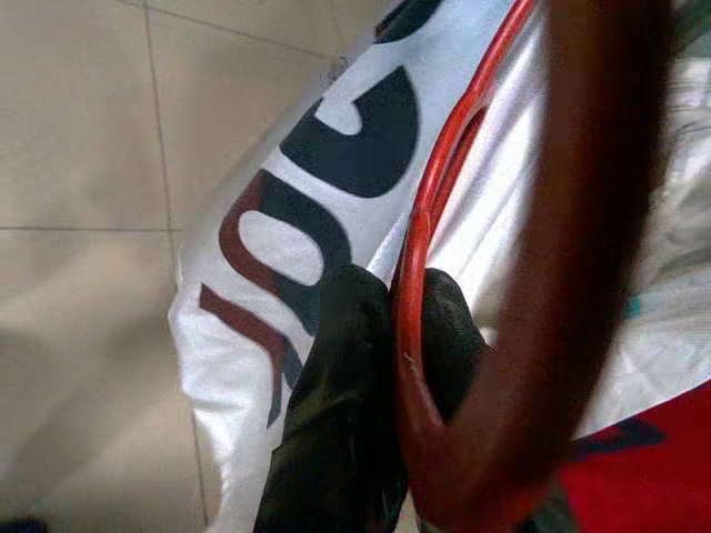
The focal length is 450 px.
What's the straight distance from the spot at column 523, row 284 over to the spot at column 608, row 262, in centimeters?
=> Close to 1.3 centimeters.
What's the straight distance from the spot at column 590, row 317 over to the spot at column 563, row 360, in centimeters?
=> Close to 0.8 centimeters.
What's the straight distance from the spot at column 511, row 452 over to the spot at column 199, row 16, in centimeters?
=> Close to 123.2 centimeters.
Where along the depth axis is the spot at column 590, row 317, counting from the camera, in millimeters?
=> Maybe 71 millimeters.
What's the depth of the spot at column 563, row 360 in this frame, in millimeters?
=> It's roughly 70 millimeters from the lens.
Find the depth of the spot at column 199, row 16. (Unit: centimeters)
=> Estimated at 106.4 centimeters.
